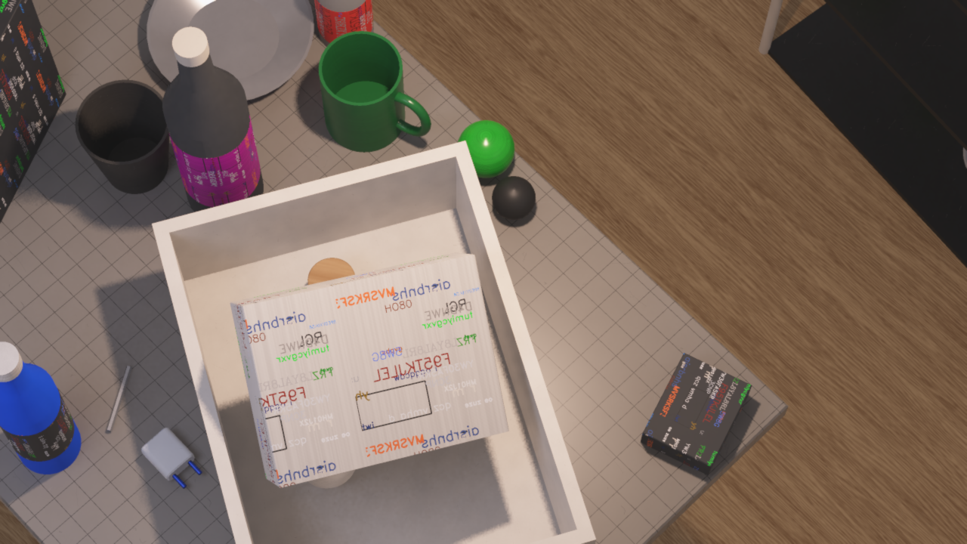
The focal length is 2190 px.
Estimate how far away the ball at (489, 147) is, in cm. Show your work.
Actual size ≈ 5.5 cm
Edges: (475, 122), (503, 171)
Size in pixels = √((503 - 475)² + (171 - 122)²) = 56 px
Depth = focal length × actual size / size in pixels = 2190 × 5.5 / 56 = 215.1 cm
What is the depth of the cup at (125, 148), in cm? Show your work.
Actual size ≈ 11.3 cm
Edges: (113, 81), (133, 193)
Size in pixels = √((133 - 113)² + (193 - 81)²) = 114 px
Depth = focal length × actual size / size in pixels = 2190 × 11.3 / 114 = 217.1 cm
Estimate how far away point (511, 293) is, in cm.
198.3
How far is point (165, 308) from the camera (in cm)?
210.4
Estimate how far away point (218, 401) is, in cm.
206.5
